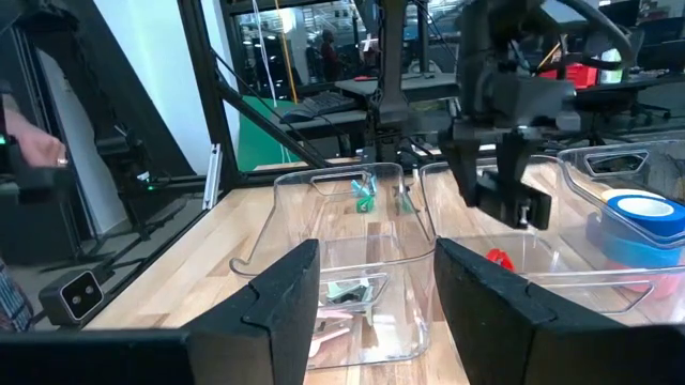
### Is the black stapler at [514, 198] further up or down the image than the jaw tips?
In the image, the black stapler at [514, 198] appears further up.

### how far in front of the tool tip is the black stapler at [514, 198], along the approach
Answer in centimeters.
About 23.0 cm.

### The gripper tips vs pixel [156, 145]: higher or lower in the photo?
The gripper tips are lower in the photo.

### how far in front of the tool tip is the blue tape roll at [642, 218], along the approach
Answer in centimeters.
About 19.8 cm.

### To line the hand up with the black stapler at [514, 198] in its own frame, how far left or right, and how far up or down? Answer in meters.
The sideways and vertical offset from the gripper's axis to the black stapler at [514, 198] is 0.159 m to the right and 0.071 m down.

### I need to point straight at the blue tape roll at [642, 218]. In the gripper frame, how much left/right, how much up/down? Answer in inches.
Move the gripper 10.5 in to the right and 3.1 in down.

